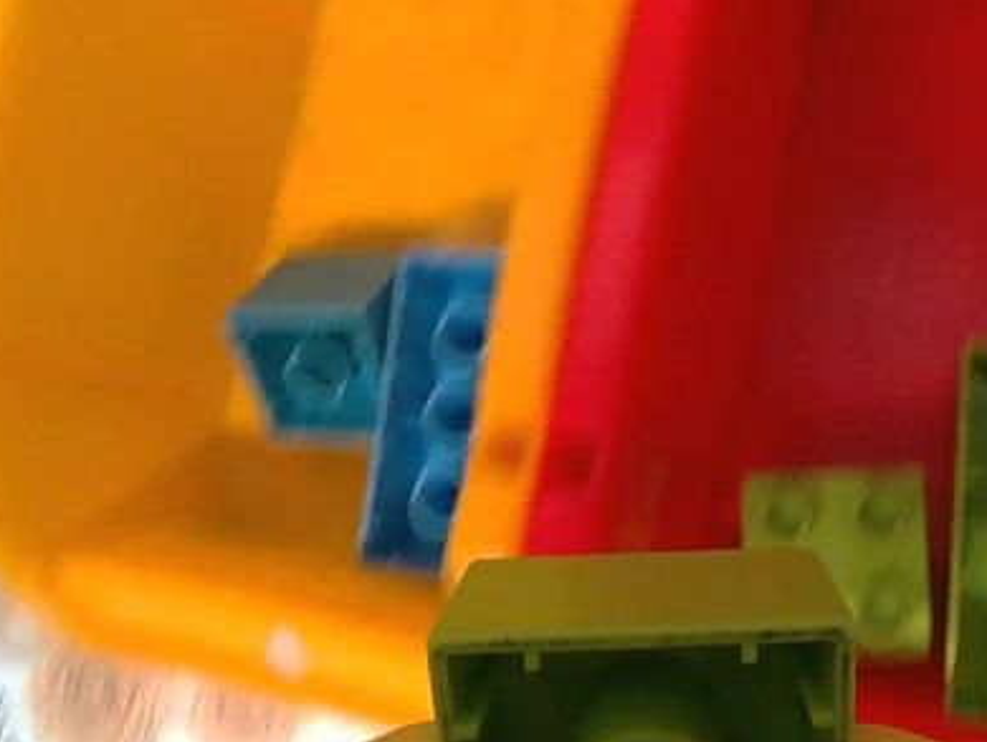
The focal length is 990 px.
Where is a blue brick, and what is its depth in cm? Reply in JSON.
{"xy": [441, 287], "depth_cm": 19.7}
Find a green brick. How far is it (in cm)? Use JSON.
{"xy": [859, 515], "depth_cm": 17.1}
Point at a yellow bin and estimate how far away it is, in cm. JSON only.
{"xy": [284, 21], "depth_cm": 22.7}
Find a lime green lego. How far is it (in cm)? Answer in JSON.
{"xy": [644, 710], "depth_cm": 7.3}
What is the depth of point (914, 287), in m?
0.193
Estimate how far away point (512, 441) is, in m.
0.131
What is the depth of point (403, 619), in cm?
17.5
